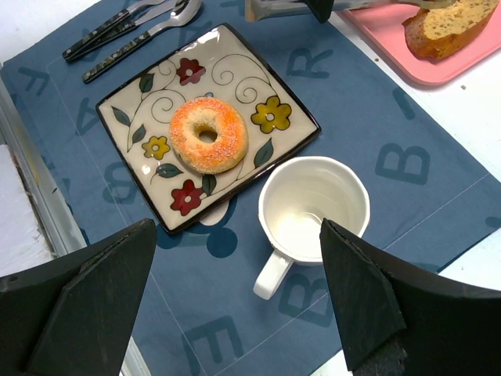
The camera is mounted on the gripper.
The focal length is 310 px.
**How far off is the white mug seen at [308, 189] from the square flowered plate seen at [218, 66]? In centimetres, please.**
22.4

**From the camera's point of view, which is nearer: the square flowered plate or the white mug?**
white mug

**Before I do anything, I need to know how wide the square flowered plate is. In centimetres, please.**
21.3

